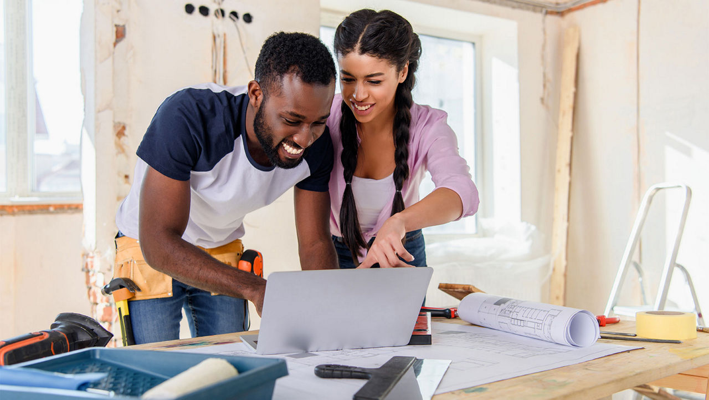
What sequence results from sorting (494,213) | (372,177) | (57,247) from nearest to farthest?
(372,177), (57,247), (494,213)

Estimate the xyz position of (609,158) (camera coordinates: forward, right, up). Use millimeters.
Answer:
(3557, 1627, 266)

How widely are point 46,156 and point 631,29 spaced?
11.6 feet

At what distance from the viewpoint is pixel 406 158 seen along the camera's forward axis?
1.63 m

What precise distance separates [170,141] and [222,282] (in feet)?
1.16

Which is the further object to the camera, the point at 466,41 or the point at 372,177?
the point at 466,41

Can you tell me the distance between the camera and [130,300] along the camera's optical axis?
1545mm

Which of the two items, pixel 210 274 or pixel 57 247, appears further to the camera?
pixel 57 247

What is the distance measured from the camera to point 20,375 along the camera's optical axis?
600 millimetres

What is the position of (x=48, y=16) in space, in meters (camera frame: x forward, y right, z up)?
(3.11, -1.71, 1.02)

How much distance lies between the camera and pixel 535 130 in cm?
374

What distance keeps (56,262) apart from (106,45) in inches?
47.9

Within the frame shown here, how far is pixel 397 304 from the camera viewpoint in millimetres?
1044

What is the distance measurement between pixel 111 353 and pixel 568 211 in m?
3.52

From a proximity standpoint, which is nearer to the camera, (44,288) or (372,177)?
(372,177)

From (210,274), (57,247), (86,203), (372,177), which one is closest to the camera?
(210,274)

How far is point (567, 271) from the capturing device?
12.4 ft

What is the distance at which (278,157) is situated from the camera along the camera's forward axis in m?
1.40

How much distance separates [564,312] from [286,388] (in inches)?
24.0

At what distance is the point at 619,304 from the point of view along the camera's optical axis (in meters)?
3.42

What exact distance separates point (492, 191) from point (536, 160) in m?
0.36

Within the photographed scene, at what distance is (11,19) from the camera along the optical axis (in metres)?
3.01

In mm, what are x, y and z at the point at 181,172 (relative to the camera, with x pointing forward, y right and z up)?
(1320, -409, 64)
